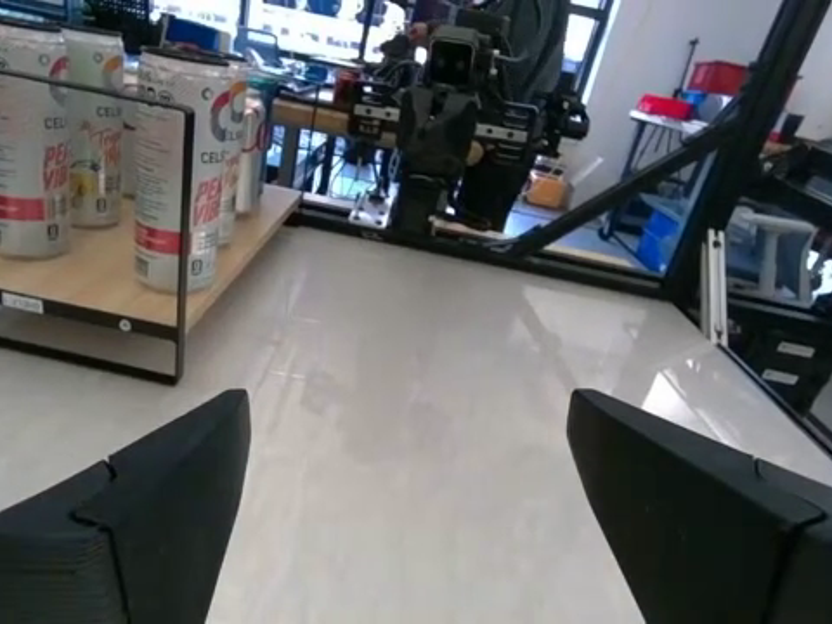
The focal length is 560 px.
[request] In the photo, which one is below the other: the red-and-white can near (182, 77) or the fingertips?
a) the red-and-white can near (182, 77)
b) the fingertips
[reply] b)
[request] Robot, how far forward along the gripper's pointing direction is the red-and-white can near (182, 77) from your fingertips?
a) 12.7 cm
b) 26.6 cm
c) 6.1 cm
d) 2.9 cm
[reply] b)
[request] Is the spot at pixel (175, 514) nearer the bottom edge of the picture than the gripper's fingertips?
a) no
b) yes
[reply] b)
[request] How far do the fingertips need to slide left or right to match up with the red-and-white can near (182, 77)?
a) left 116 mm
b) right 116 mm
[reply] a)
